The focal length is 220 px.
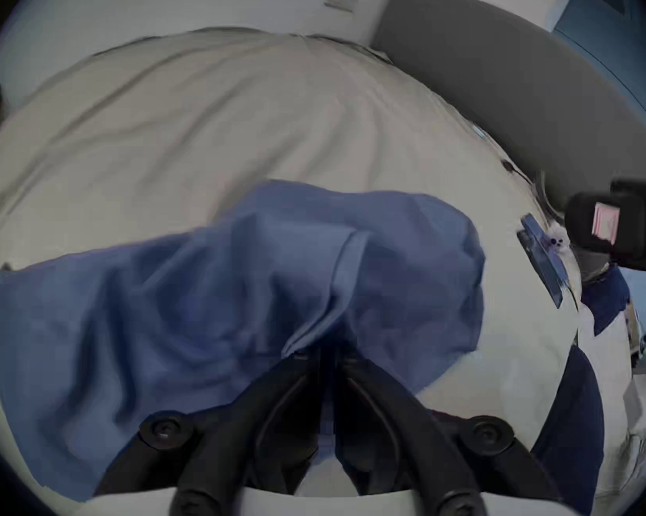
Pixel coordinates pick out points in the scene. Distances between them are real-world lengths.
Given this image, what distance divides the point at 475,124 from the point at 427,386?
2.824ft

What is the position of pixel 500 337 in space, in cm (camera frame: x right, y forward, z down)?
(18.0, 17.1, 8.4)

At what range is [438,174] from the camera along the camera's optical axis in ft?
0.860

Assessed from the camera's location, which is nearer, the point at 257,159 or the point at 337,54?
the point at 257,159

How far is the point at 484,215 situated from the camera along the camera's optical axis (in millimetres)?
255

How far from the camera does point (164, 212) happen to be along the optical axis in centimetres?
13.1

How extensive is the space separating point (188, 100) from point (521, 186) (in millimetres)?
747

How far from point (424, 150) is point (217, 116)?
0.950 feet

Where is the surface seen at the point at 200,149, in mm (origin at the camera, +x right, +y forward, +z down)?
(-114, 169, -97)

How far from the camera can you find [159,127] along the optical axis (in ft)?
0.561

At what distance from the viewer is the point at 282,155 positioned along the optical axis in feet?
0.627

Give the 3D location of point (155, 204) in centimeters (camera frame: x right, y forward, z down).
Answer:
(-12.4, 13.2, -3.8)

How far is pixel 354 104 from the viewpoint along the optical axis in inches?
12.13

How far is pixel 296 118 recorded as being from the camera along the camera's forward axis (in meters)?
0.233

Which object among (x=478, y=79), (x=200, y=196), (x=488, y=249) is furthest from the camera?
(x=478, y=79)

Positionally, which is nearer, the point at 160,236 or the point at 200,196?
the point at 160,236

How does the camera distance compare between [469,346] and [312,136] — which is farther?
[312,136]

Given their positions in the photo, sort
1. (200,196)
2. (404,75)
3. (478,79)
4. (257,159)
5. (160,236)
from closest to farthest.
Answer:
(160,236) → (200,196) → (257,159) → (478,79) → (404,75)

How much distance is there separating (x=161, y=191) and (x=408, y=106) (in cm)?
50.8

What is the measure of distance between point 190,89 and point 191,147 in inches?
6.45

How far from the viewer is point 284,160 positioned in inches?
7.41

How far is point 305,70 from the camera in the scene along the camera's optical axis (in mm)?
357

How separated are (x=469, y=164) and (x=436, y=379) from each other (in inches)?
15.00
